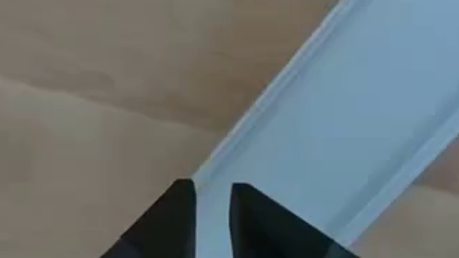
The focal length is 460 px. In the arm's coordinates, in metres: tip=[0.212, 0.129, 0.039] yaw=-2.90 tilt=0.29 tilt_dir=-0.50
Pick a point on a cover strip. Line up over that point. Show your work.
Cover strip: pixel (404, 65)
Where the gripper would land: (232, 157)
Error right in the image: about 0.052 m
Error up in the image: about 0.031 m
Image right, in the arm's axes = (cos(yaw), sin(yaw)) = (cos(-2.90), sin(-2.90)) = (-0.971, -0.239)
Image up, in the arm's axes = (-sin(yaw), cos(yaw)) = (0.239, -0.971)
Move = error right * image right + error up * image up = 0.052 * (-0.971, -0.239) + 0.031 * (0.239, -0.971) = (-0.043, -0.043) m
Target = tip + move = (0.212, 0.129) + (-0.043, -0.043) = (0.169, 0.086) m
Distance to move = sqrt((-0.043)^2 + (-0.043)^2) = 0.061 m
Lined up to begin with (within 0.02 m)? 0.061 >= 0.02, so no
